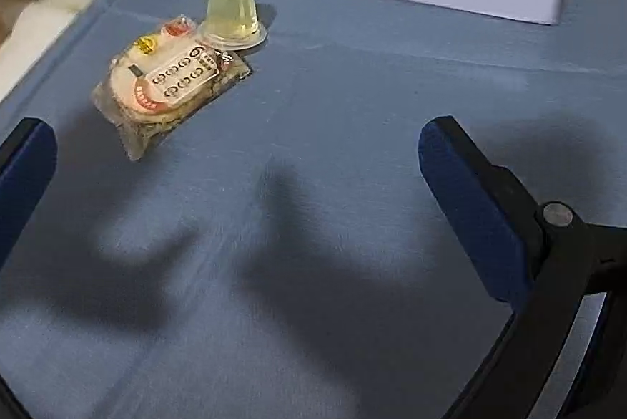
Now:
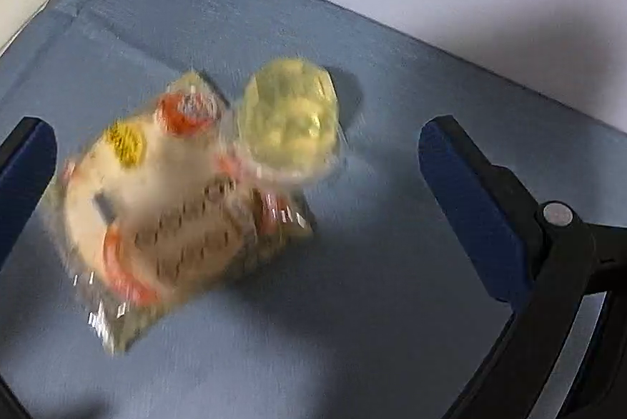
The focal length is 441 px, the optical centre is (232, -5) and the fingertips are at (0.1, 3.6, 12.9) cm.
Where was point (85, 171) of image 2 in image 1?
[122, 62]
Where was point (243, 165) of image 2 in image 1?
[209, 40]
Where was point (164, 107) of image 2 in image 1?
[167, 27]
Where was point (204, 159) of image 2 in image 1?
[189, 42]
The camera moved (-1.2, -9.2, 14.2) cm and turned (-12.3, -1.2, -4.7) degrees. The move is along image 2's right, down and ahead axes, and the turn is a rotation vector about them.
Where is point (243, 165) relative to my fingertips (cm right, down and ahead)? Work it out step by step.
Same point in image 1: (209, 40)
Lens distortion: small
Without the rotation = (209, 40) rotated by (12.3, 1.2, 4.7) degrees = (219, -57)
Parallax in y = -57 - 165 = -222 px
Pixels from centre = -57 - (-5) = -52 px
Depth = (focal length · move down - pixels from centre · move ahead) / parallax = (441 · (-9.2) - (-52) · 14.2) / (-222) = (-4057.2 - (-738.4)) / (-222) = -3318.8 / (-222) = 14.9 cm
Right of the camera ≈ 0.4 cm
Down from the camera ≈ 6.1 cm
Offset = (right, down, depth) - fingertips = (0.4, 6.1, 14.9) - (0.1, 3.6, 12.9) = (0.3, 2.5, 2.0) cm
Between the fingers? no
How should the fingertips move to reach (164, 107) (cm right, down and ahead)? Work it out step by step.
Same point in image 1: (167, 27)
Lens distortion: small
Without the rotation = (167, 27) rotated by (12.3, 1.2, 4.7) degrees = (177, -73)
Parallax in y = -73 - 107 = -180 px
Pixels from centre = -73 - (-5) = -68 px
Depth = (focal length · move down - pixels from centre · move ahead) / parallax = (441 · (-9.2) - (-68) · 14.2) / (-180) = (-4057.2 - (-965.6)) / (-180) = -3091.6 / (-180) = 17.2 cm
Right of the camera = (x - centre x) · depth / focal length = (164 - 232) · 17.2 / 441 = -2.7 cm
Down from the camera = (y - centre y) · depth / focal length = (107 - (-5)) · 17.2 / 441 = 4.4 cm
Offset = (right, down, depth) - fingertips = (-2.7, 4.4, 17.2) - (0.1, 3.6, 12.9) = (-2.8, 0.8, 4.3) cm
Between the fingers? no
